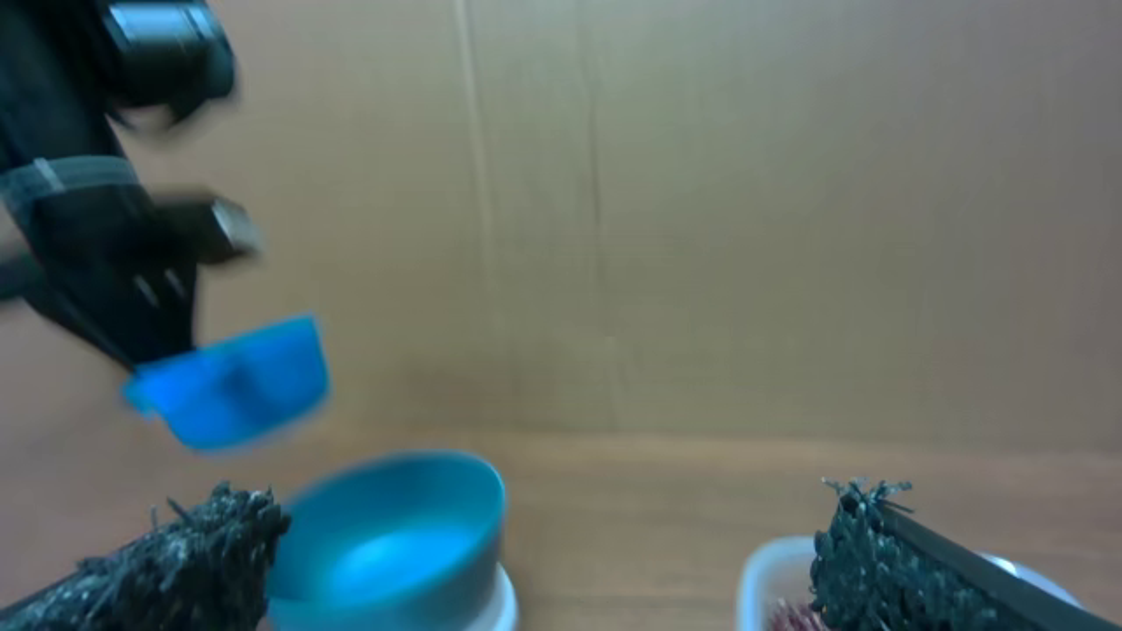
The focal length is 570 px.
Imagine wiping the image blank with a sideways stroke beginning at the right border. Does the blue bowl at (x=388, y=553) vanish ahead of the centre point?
No.

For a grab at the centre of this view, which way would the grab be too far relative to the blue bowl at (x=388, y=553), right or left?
Right.

